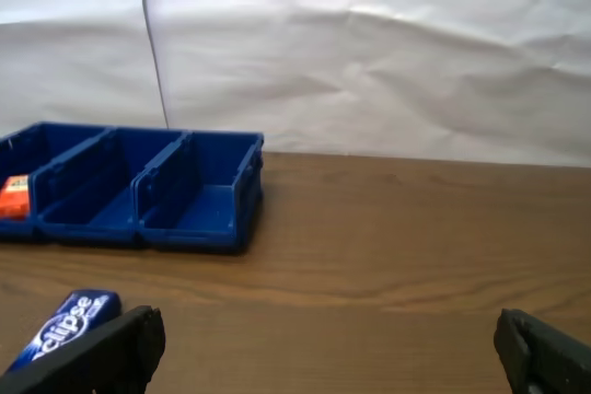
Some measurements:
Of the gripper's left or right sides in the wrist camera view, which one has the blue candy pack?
left
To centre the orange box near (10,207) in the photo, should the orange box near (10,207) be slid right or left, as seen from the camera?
right
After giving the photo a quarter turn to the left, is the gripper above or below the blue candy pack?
above
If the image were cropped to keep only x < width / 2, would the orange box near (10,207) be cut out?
no
